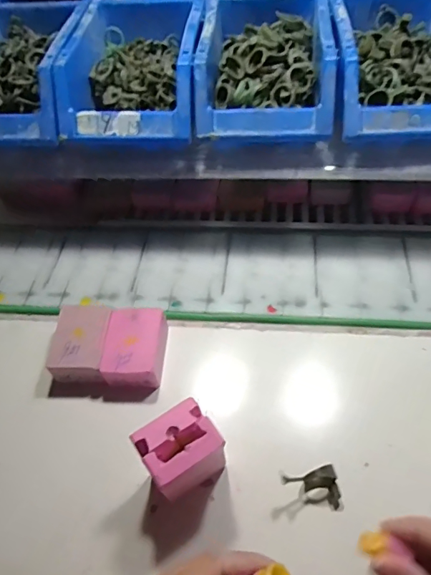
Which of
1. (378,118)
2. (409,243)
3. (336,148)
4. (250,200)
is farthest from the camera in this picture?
(250,200)

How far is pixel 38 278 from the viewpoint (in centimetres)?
50.0

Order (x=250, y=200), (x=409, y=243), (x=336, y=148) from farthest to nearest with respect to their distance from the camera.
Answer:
(x=250, y=200), (x=409, y=243), (x=336, y=148)

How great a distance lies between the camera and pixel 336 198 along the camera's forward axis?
20.93 inches

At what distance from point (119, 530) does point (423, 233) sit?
42.5 centimetres

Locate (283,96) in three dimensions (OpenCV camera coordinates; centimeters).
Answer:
(6.3, -17.7, 42.0)

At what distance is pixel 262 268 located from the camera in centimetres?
48.4

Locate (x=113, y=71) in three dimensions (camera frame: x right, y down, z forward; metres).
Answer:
(-0.100, -0.212, 0.451)

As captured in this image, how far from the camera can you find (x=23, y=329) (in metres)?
0.467

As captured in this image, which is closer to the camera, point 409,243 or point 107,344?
point 107,344

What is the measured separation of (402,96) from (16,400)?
451mm

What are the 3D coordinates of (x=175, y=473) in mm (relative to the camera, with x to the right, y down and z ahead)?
(-26, 124, 296)

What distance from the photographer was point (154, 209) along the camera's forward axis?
1.861 ft

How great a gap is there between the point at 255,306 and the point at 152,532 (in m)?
0.220

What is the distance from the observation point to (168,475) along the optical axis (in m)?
0.296

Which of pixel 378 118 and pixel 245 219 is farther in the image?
pixel 245 219

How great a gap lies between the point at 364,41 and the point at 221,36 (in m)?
0.152

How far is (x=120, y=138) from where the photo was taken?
1.383 feet

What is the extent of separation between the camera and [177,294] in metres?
0.467

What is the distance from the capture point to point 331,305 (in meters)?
0.443

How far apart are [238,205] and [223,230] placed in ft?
0.136

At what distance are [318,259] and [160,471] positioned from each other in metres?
0.284

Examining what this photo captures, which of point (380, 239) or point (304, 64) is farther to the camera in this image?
point (380, 239)
